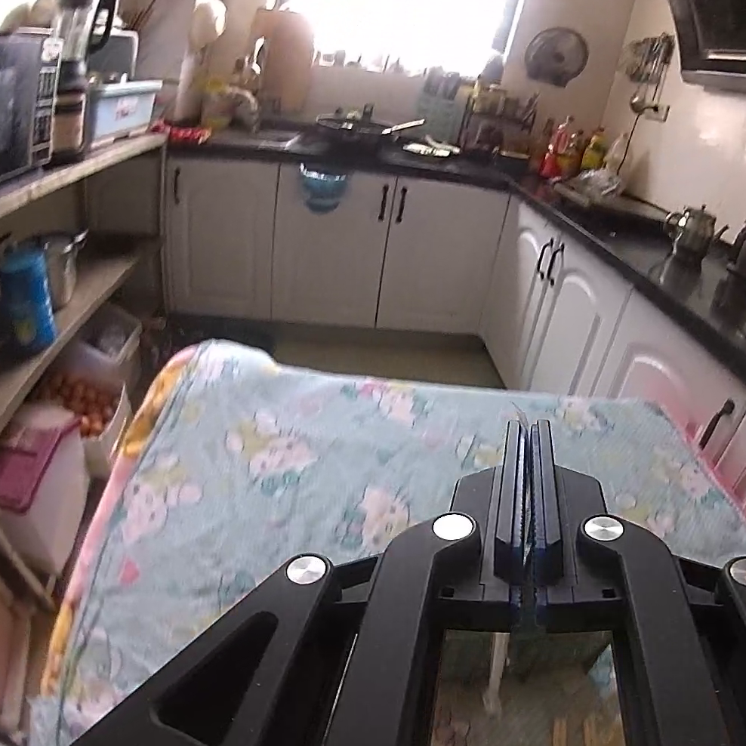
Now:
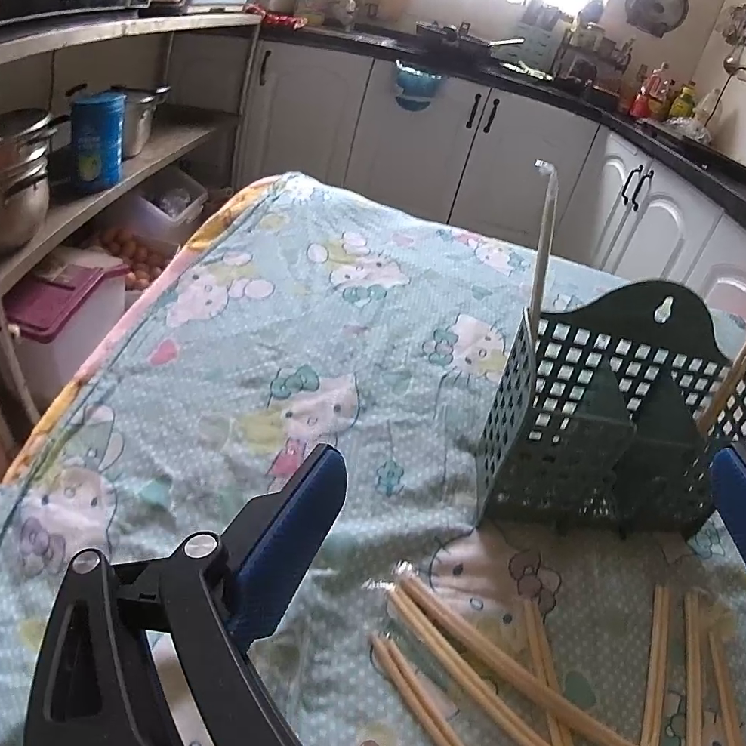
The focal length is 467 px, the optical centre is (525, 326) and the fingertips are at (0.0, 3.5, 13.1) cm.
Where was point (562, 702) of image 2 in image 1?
out of view
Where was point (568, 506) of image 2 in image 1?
[472, 667]
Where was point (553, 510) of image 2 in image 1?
[458, 672]
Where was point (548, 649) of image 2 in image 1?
out of view
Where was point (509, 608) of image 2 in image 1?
out of view
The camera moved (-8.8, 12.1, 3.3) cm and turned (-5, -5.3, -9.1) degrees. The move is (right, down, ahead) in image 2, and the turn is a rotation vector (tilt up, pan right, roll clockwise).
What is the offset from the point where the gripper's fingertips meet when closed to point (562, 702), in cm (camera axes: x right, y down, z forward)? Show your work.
Match in image 1: out of view, so can't triangulate
Depth by eye ≈ 18.6 cm
Right of the camera ≈ 1.9 cm
Down from the camera ≈ 19.9 cm
Offset = (right, down, depth) − fingertips = (1.9, 19.9, 18.6) − (0.0, 3.5, 13.1) = (1.9, 16.4, 5.5) cm
Between the fingers? no
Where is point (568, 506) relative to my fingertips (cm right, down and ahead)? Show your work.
Match in image 1: (472, 667)
Lens distortion: too large to triangulate
Depth by eye ≈ 28.6 cm
Right of the camera ≈ 2.8 cm
Down from the camera ≈ 11.7 cm
Offset = (right, down, depth) − fingertips = (2.8, 11.7, 28.6) − (0.0, 3.5, 13.1) = (2.8, 8.2, 15.5) cm
Between the fingers? no
